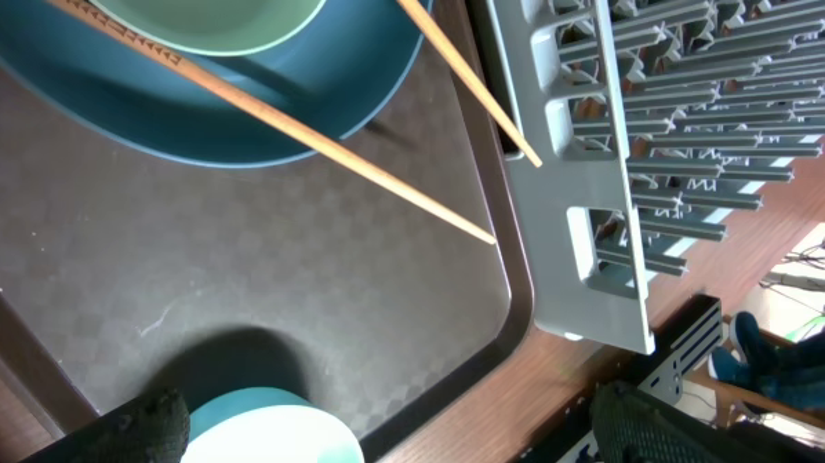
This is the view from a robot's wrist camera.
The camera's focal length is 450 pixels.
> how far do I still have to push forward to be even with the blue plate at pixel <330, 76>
approx. 18.1 cm
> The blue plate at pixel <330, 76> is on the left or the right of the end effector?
left
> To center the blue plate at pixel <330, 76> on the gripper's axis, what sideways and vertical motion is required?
left by 2.9 cm, up by 5.0 cm
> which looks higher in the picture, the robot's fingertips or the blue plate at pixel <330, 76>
the blue plate at pixel <330, 76>
